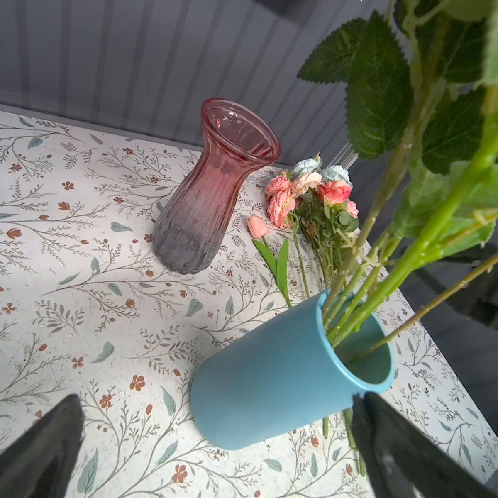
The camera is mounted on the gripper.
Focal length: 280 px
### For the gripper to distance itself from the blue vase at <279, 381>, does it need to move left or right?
left

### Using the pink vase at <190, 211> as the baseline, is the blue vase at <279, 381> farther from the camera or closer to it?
closer

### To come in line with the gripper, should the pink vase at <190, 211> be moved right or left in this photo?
right

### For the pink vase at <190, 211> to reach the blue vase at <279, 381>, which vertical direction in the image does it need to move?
down

